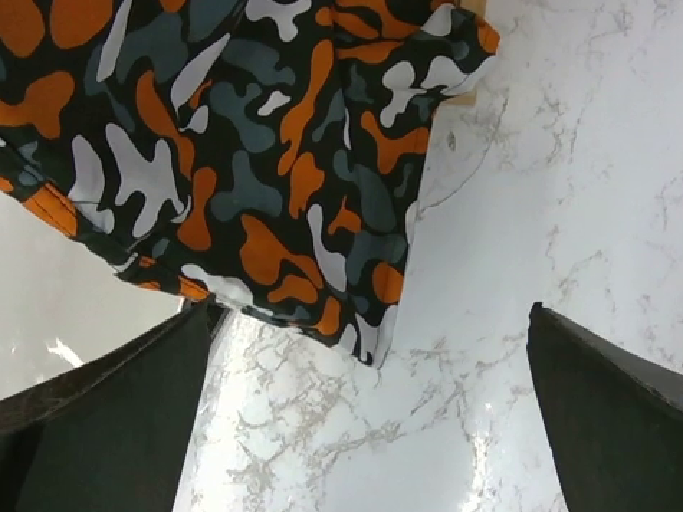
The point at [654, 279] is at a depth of 34.4 centimeters.
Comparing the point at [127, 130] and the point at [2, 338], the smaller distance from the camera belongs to the point at [127, 130].
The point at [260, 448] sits 37.7 centimeters from the camera.
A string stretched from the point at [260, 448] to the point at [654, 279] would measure 27.7 centimeters.
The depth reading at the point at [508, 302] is 35.9 centimeters.
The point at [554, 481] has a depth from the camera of 33.9 centimeters.
